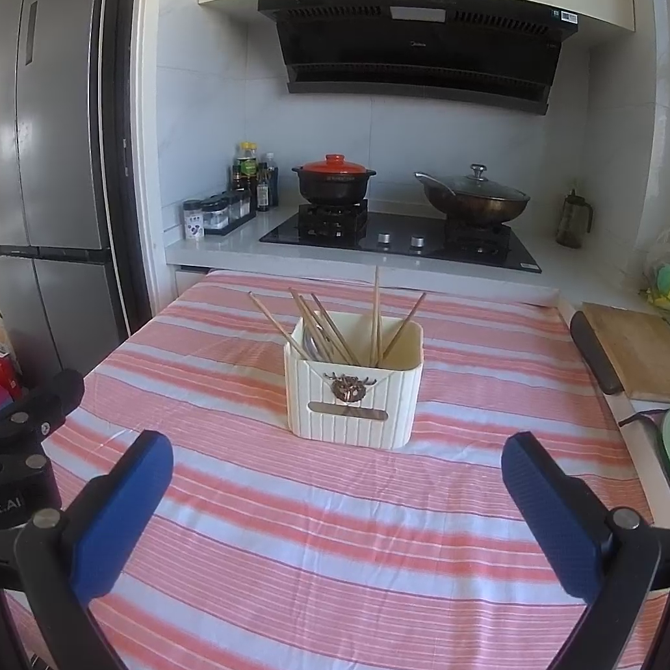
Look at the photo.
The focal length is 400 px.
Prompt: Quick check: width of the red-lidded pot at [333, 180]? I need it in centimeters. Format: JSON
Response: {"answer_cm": 20.4}

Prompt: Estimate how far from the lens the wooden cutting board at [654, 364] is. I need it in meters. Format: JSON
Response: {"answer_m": 0.511}

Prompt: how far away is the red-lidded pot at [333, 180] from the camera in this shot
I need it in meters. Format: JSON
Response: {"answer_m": 1.090}

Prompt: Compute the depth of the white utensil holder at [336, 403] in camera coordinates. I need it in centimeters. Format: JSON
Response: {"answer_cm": 46.5}

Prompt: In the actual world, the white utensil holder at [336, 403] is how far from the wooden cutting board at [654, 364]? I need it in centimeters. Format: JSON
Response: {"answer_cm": 53.9}

